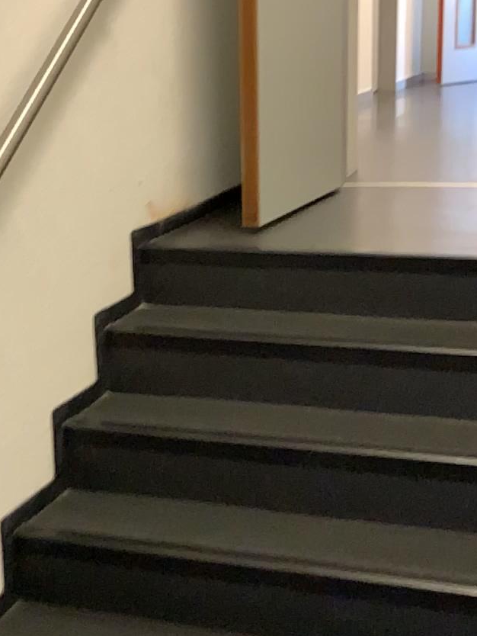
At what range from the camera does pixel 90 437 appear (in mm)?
2894

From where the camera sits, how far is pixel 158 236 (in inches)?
137

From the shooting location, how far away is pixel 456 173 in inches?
166

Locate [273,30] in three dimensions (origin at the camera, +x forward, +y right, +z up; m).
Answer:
(3.53, 0.10, 0.83)

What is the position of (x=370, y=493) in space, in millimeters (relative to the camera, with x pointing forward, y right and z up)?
(2707, 292, -389)

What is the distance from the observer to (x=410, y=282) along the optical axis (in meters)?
3.16

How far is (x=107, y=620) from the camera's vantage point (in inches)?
102

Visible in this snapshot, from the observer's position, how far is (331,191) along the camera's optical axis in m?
3.76

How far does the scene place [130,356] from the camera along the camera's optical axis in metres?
3.12

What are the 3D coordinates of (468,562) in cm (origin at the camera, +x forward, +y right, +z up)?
(247, 46, -49)

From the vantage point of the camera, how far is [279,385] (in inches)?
116

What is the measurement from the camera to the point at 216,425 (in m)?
2.85
